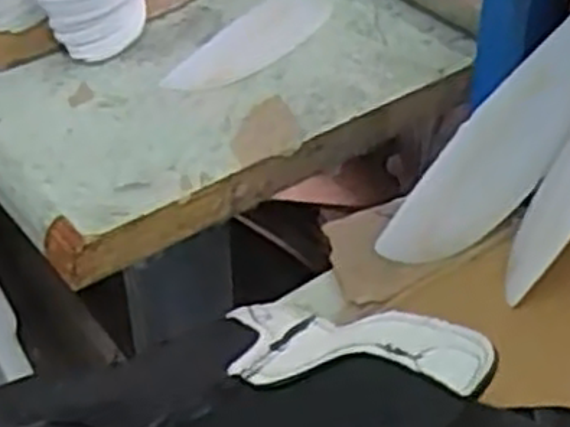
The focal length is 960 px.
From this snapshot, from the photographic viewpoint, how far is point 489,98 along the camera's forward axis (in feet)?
2.181

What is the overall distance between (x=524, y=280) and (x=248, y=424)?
24.9 cm

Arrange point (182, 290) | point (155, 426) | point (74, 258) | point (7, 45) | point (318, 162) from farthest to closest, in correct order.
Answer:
point (182, 290), point (7, 45), point (318, 162), point (74, 258), point (155, 426)

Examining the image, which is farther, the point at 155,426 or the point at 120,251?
the point at 120,251

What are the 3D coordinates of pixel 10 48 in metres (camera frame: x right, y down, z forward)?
(-0.239, -0.144, 0.840)

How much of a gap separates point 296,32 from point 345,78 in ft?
0.271

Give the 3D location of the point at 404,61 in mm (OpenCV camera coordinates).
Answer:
(103, -131, 818)

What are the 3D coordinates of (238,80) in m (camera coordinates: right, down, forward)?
(-0.039, -0.111, 0.799)

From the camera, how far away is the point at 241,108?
77.0 centimetres

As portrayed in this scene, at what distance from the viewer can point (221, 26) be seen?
87.0 centimetres

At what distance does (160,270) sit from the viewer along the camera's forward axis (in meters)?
0.939

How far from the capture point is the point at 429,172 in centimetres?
68.3

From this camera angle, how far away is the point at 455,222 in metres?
0.699

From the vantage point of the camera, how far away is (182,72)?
827 millimetres

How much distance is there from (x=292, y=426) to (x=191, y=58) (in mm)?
435

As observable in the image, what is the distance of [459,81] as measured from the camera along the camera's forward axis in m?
0.813

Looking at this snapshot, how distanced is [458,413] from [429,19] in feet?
1.665

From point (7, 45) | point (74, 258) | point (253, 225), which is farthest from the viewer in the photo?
point (253, 225)

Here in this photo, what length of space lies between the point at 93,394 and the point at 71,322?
0.716 meters

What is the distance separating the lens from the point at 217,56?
0.836 meters

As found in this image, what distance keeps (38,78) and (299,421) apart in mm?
447

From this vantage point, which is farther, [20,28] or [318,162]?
[20,28]

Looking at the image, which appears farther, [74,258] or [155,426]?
[74,258]
